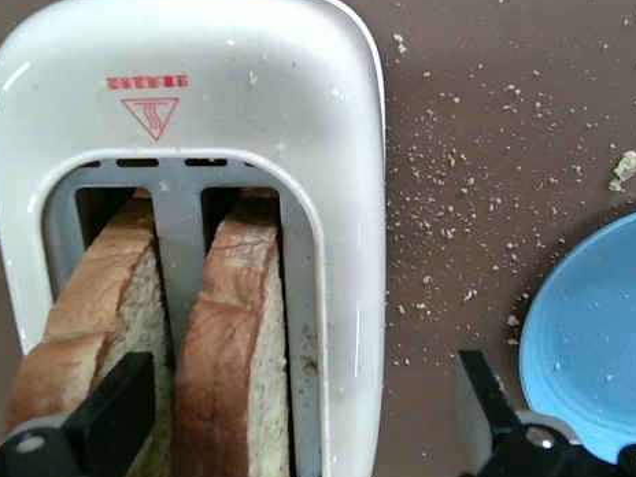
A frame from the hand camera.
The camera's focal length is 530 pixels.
Measure the sideways offset of the bread at [232, 387] from the jaws.
left 1.7 centimeters
